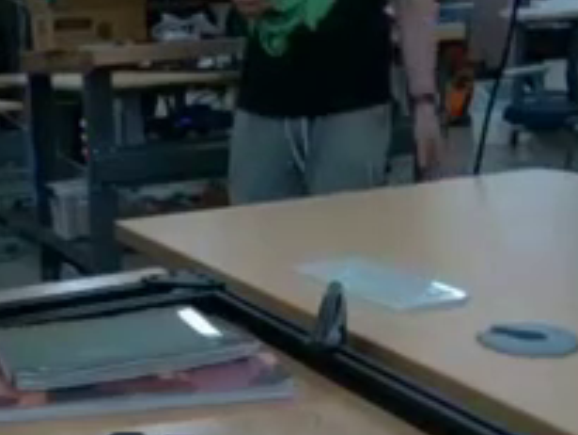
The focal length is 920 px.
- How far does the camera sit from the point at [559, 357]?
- 28.4 inches
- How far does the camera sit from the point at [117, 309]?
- 30.3 inches
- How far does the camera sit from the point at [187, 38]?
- 99.6 inches
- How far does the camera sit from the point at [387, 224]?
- 46.8 inches
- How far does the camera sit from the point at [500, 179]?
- 59.3 inches
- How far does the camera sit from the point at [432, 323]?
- 31.3 inches
